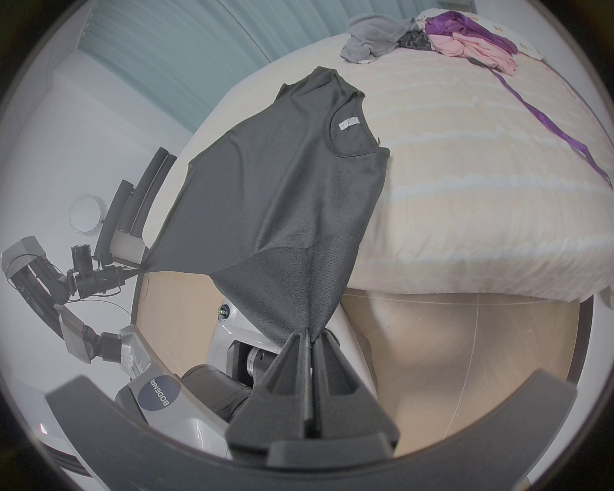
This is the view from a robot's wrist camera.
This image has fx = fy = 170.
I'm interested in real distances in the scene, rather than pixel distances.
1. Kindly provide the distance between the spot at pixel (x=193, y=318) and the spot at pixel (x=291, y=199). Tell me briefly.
~1153 mm
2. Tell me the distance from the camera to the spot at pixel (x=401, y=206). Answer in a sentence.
I'd say 148 mm.
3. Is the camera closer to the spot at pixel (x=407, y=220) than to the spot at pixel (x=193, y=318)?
yep
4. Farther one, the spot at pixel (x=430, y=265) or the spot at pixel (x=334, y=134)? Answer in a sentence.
The spot at pixel (x=334, y=134) is the more distant one.
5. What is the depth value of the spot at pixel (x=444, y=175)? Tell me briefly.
Estimated at 134 mm.
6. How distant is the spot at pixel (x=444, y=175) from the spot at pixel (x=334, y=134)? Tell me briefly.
~161 mm
